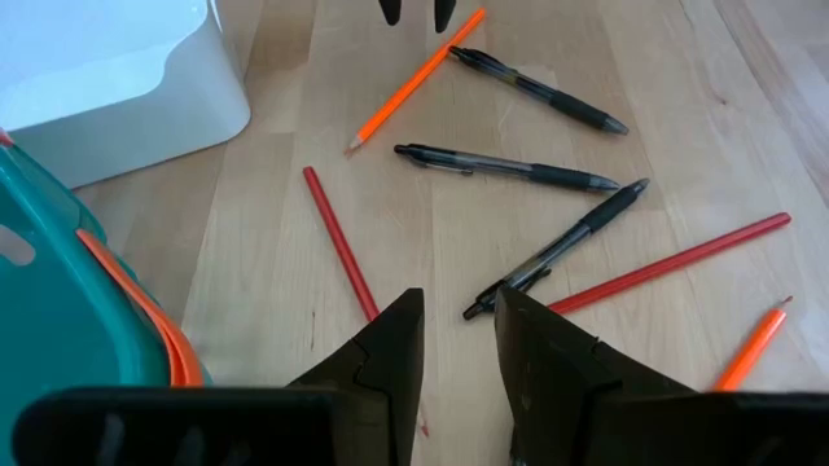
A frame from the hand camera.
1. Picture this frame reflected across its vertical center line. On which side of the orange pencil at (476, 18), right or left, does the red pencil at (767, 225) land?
Left.
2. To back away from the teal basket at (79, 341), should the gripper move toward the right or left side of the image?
Right.
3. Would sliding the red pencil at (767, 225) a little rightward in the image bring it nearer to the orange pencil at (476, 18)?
No.
